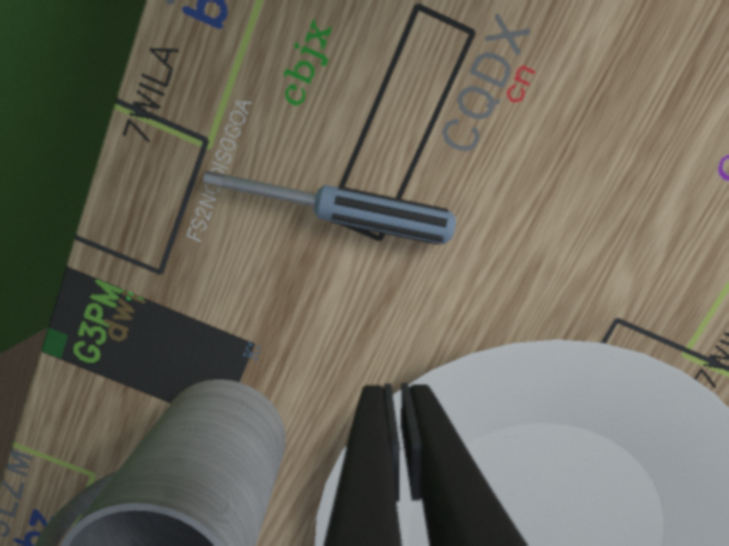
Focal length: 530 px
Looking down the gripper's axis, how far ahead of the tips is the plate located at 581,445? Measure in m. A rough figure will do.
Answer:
About 0.14 m.
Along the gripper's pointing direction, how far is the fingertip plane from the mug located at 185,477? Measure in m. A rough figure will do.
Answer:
About 0.06 m.
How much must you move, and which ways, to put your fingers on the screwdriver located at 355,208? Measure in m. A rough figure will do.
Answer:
0.01 m to the left / 0.04 m up / 0.13 m forward.
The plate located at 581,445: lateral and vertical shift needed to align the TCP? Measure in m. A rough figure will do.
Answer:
0.12 m to the right / 0.10 m down.
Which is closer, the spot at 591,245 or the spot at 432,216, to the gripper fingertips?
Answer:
The spot at 432,216.
